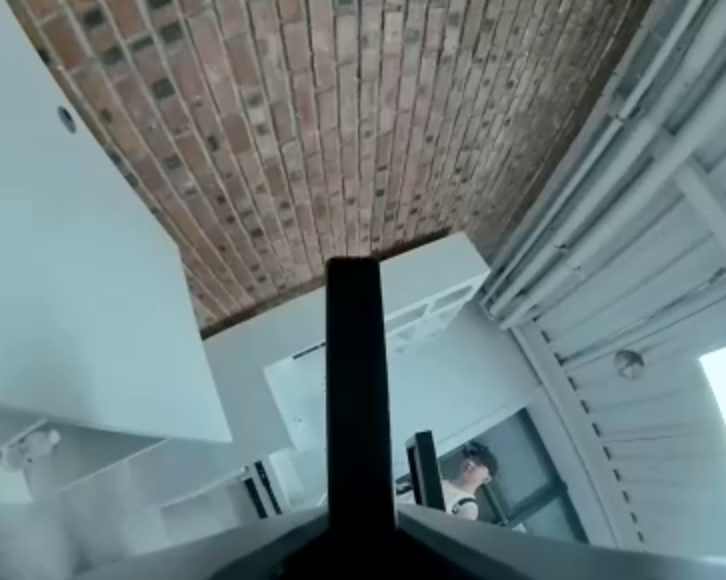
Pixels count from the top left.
If I'm looking through this camera, how far away is the spot at (607, 271)? Measure in centimetres.
Around 148.8 cm.
What's the distance from my viewpoint to the spot at (617, 179)? Measure in centimetres.
Around 93.9 cm.
The spot at (231, 389) or the spot at (225, 237), which one's closer?
The spot at (225, 237).
Checking: how far is the spot at (557, 413) from my camera right now? Measure in centimetres.
Around 234.5 cm.
Find the depth of the spot at (143, 287). Measure in centimetres.
Around 33.5 cm.
The spot at (335, 91) is how far from the camera? Measure in centimetres.
Around 54.1 cm.
Between the spot at (335, 91) and the spot at (231, 389), what's the distance? Measure in centimetres.
Around 83.6 cm.
Distance, the spot at (617, 179) to the spot at (557, 413)? Measure in centimetres.
Around 223.9 cm.
